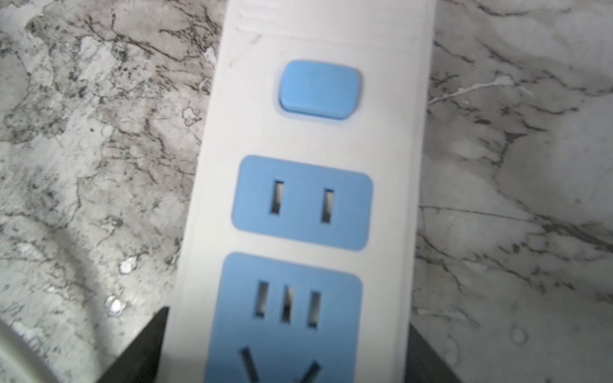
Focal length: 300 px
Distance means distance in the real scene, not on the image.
The estimated distance from point (114,63) to point (367,196) is 11 centimeters.
A string stretched from point (415,75) to point (475,289) would measure 8 centimeters.
Taking depth into account, point (442,36) and point (597,98) are 6 centimeters apart.
